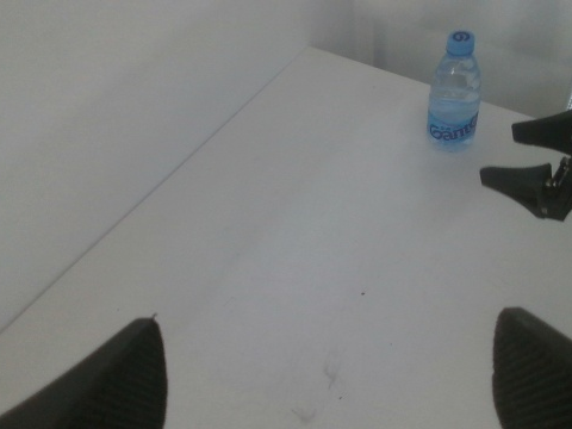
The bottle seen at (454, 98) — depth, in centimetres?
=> Approx. 64.2 centimetres
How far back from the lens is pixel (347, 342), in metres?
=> Approx. 0.592 metres
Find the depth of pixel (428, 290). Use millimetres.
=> Approx. 608 millimetres
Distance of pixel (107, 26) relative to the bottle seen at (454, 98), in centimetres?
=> Approx. 40.9 centimetres
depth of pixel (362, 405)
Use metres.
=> Approx. 0.543 metres
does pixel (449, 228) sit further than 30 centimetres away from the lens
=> Yes
